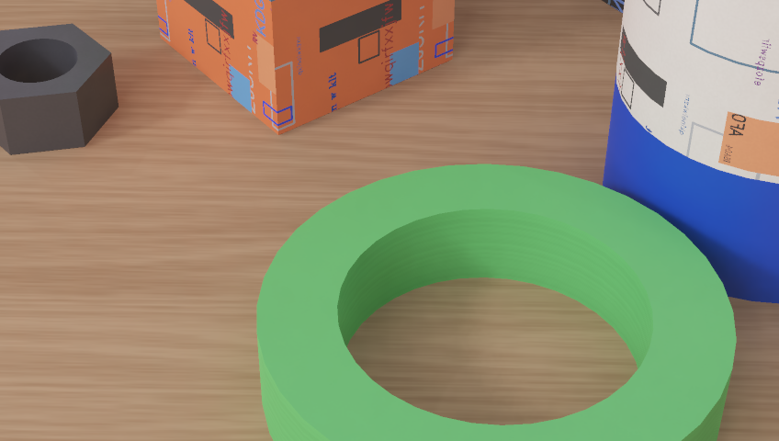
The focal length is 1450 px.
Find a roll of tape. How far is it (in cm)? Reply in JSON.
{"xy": [492, 241], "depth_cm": 38.7}
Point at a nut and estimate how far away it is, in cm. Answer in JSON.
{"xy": [58, 100], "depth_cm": 42.8}
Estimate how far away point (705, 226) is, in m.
0.379
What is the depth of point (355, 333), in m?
0.378
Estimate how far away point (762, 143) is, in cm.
35.7
